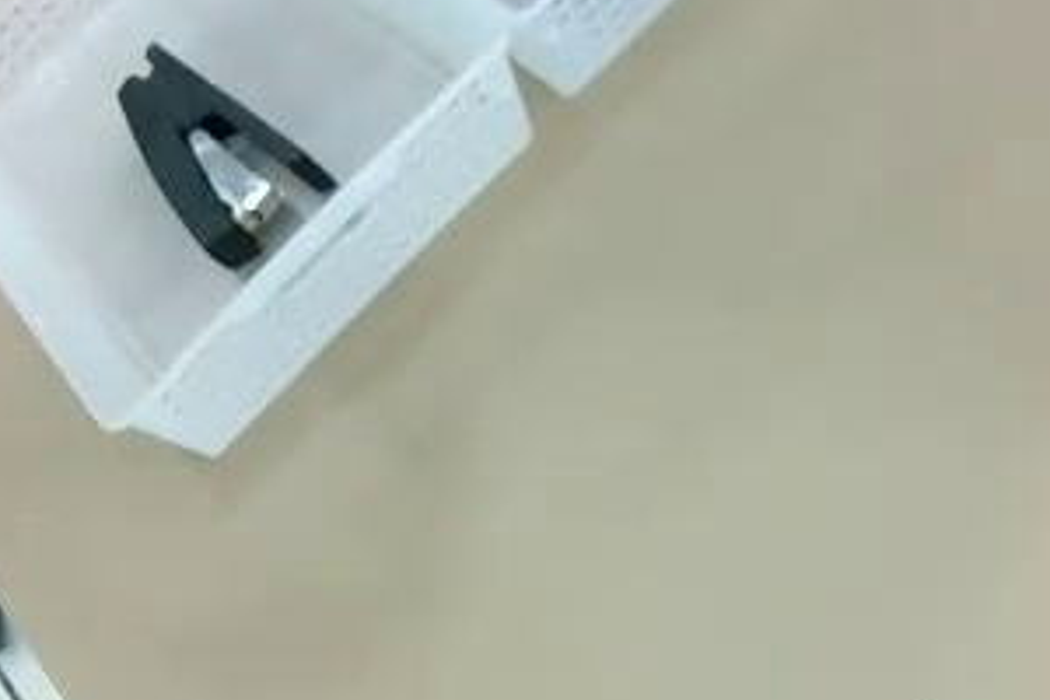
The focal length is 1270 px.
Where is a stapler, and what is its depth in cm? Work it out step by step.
Location: (190, 127)
Opposite edges: (164, 195), (251, 108)
Apparent size = √((251 − 164)² + (195 − 108)²) = 123 px
Real size ≈ 5.5 cm
Depth = focal length × real size / apparent size = 1270 × 5.5 / 123 = 56.8 cm
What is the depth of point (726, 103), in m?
0.511
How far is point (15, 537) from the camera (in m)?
0.535
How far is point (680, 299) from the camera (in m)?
0.485
